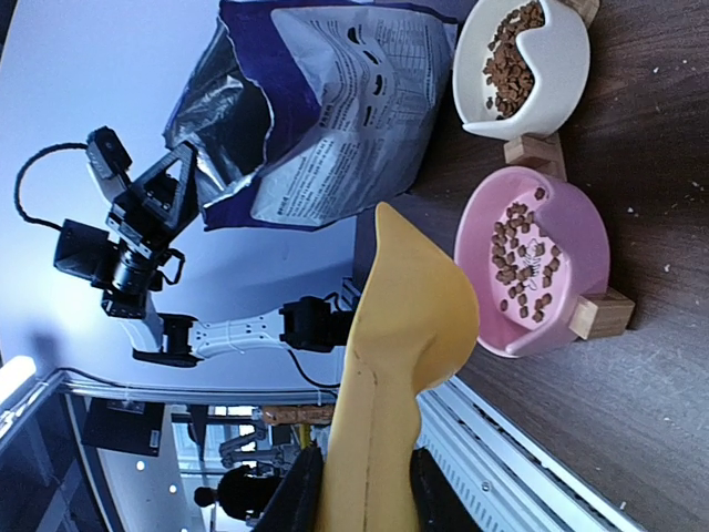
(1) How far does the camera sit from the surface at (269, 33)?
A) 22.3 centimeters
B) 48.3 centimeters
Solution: A
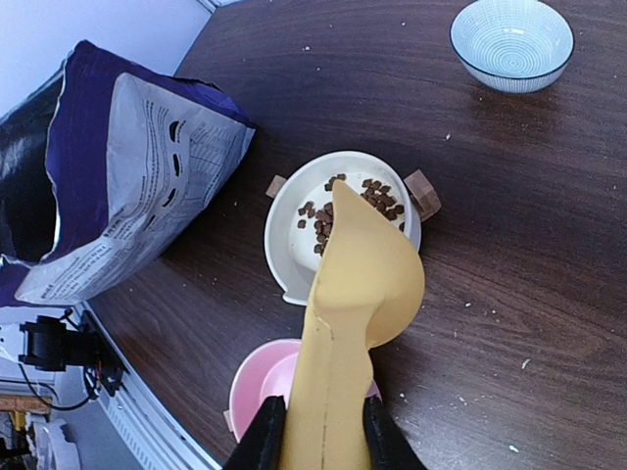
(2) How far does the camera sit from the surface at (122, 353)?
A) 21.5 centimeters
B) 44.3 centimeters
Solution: B
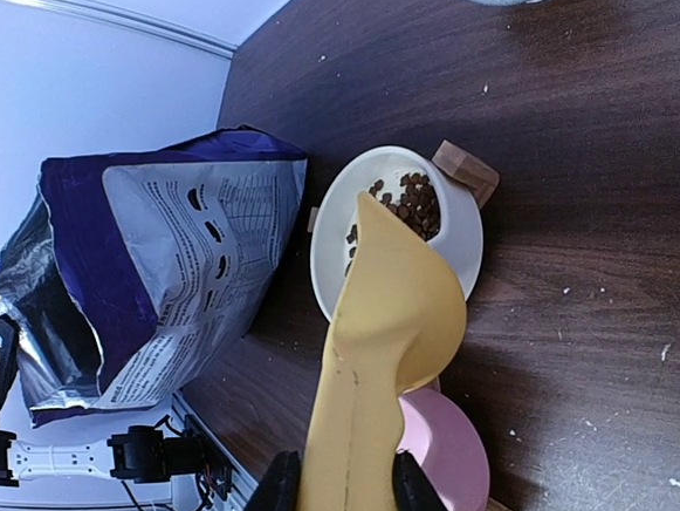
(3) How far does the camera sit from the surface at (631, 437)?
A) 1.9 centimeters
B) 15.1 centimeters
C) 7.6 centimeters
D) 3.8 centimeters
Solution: B
